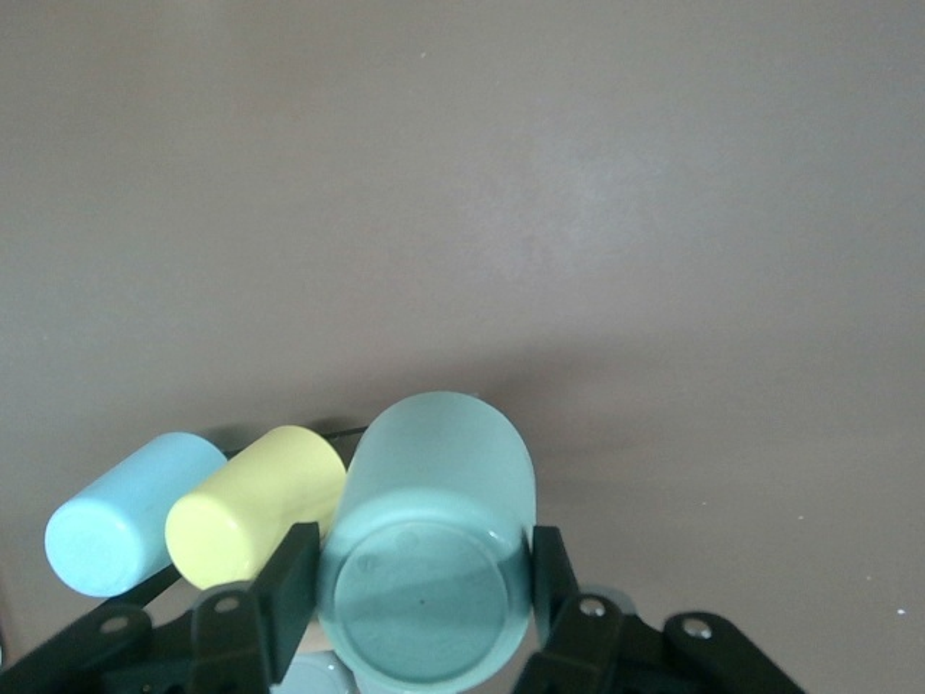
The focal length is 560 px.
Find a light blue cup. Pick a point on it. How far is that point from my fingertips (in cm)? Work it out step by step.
Where the fingertips would meet: at (429, 553), depth: about 16.4 cm
Light blue cup: at (425, 557), depth: about 13.3 cm
Forward = object depth - fingertip depth = 13.3 - 16.4 = -3.1 cm
Right of the fingertips: about 0.1 cm
Down from the fingertips: about -1.0 cm
Total distance = sqrt(forward^2 + right^2 + down^2) = sqrt((-3.1)^2 + 0.1^2 + (-1.0)^2) = 3.3 cm
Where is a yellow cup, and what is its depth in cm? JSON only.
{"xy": [223, 531], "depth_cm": 28.0}
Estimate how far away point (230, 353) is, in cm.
44.2
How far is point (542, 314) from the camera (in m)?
0.411
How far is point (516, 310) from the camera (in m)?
0.412
